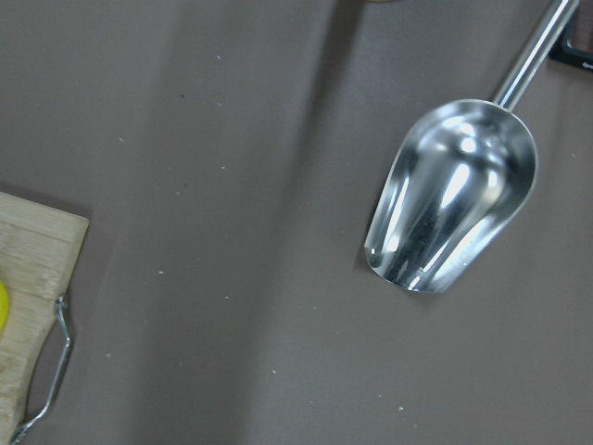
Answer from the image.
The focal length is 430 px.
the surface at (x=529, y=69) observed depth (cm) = 32.4
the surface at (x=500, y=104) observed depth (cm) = 31.6
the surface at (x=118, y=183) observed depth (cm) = 34.7
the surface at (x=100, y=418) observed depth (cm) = 33.4
